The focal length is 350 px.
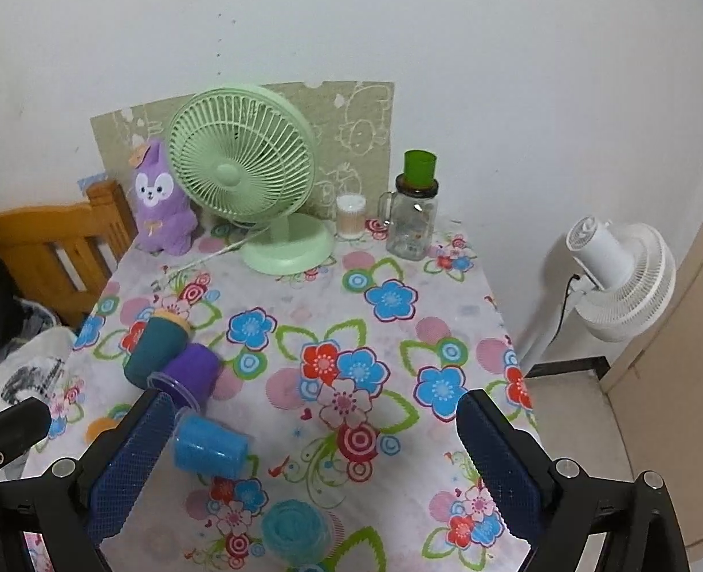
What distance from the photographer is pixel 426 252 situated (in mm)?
636

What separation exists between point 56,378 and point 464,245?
3.001ft

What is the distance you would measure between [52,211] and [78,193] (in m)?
0.081

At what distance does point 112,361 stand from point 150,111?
18.50 inches

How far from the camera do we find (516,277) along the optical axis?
883 millimetres

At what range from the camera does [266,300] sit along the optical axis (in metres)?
0.559

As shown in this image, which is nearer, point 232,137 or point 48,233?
point 232,137

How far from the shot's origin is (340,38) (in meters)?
0.492

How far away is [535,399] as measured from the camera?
3.994ft

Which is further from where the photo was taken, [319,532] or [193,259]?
[193,259]

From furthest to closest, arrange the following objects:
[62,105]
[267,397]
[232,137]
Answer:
[62,105], [267,397], [232,137]

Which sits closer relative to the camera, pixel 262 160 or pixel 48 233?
pixel 262 160

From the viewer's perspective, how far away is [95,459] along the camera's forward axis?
0.064 m

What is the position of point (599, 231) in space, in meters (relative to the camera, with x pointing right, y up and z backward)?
(0.515, 0.113, -0.592)

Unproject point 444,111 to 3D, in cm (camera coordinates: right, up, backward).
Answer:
(18.2, 32.5, -59.0)

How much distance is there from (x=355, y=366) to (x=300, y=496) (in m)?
0.192

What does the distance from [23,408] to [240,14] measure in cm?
62.2

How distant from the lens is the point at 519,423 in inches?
16.02

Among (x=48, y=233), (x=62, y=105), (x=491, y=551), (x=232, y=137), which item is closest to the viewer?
(x=491, y=551)

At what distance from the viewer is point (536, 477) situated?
0.068m

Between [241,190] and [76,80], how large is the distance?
0.485 meters

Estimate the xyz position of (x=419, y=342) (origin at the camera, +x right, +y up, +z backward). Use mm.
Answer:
(101, -82, -507)

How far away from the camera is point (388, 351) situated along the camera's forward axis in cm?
49.4
